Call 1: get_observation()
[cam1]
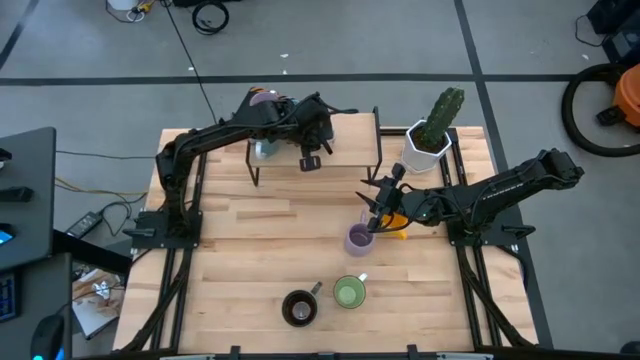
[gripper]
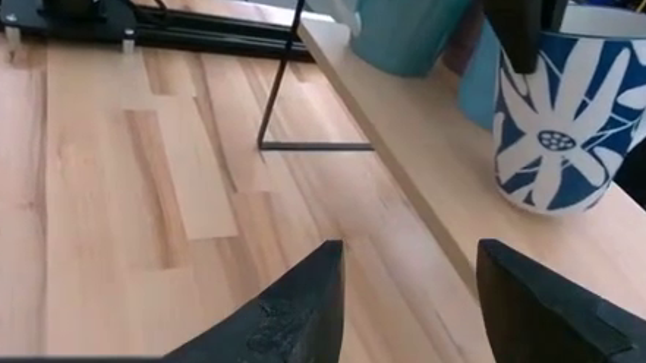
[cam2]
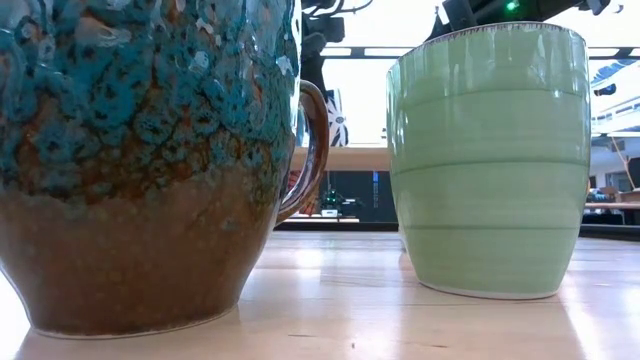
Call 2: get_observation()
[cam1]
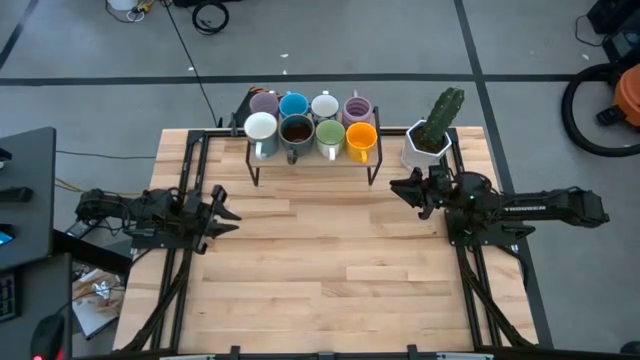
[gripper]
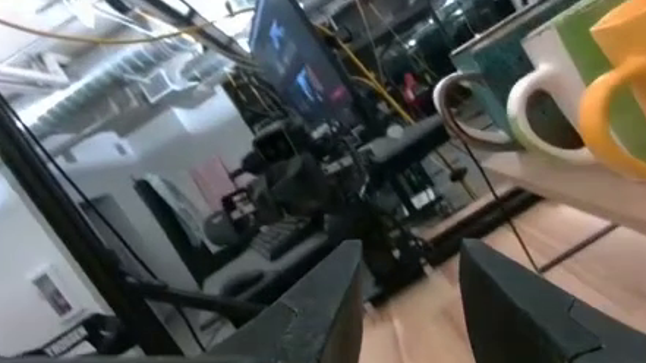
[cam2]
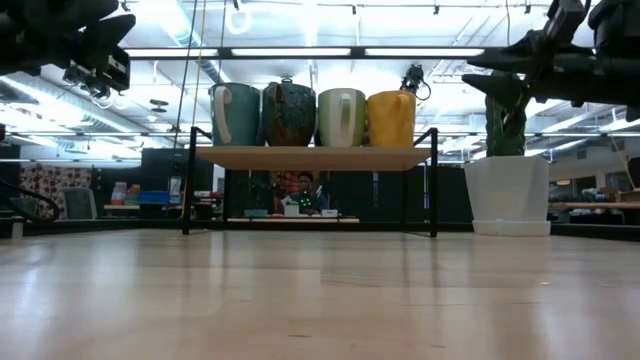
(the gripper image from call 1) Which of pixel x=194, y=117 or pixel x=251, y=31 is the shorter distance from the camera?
Pixel x=194, y=117.

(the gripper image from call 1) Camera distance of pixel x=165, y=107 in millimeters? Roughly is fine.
510 mm.

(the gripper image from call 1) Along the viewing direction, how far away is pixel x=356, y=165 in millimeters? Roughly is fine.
531 mm.

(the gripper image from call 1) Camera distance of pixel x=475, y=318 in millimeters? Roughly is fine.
406 mm.

